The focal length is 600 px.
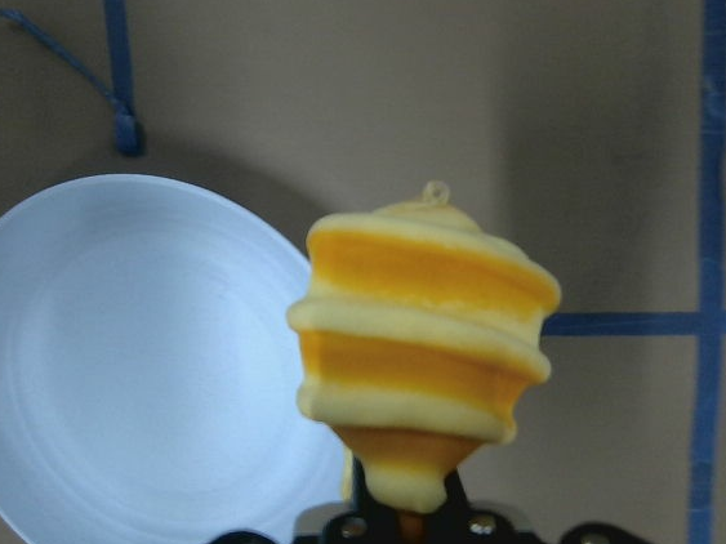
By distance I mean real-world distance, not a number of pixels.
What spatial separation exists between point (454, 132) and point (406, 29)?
4.6 centimetres

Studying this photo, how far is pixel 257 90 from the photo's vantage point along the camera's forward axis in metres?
0.255

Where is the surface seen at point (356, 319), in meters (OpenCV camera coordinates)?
(-0.001, 0.009, 0.120)

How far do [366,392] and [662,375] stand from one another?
187 millimetres

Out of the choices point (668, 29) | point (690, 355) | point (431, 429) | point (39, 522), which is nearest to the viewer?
point (431, 429)

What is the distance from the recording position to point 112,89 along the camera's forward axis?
264 mm

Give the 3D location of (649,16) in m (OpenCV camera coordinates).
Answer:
(0.110, -0.098, 0.229)

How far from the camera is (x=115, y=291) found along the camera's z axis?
0.282 metres

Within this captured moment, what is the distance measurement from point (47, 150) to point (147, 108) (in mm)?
54

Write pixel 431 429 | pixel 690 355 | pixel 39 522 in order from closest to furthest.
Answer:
1. pixel 431 429
2. pixel 690 355
3. pixel 39 522

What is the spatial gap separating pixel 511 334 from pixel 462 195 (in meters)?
0.136

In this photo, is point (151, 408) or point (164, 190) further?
point (151, 408)

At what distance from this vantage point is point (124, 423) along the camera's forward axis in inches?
11.63

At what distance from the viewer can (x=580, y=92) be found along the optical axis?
23.8 cm

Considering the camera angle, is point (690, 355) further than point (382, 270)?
Yes

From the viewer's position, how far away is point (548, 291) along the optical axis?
0.419 feet

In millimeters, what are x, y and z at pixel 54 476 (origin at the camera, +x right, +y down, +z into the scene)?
(-154, 102, 299)

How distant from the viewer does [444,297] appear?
0.395ft

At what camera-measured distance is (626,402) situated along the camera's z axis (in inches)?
10.23

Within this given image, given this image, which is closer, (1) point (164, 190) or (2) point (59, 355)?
(1) point (164, 190)

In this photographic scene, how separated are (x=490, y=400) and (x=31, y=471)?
26.8 cm

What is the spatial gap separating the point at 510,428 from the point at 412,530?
1.13 inches

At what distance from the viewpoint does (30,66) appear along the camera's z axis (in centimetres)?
26.7
